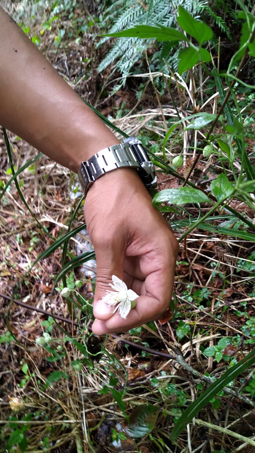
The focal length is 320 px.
Compute the norm of the vector from the wristwatch near (x=117, y=161) to the white flower near (x=120, y=297). Use centimeters.
=> ~11.8 centimeters.
From this photo, how wide is the white flower near (x=120, y=297)? Use centimeters.
=> ~3.3 centimeters.
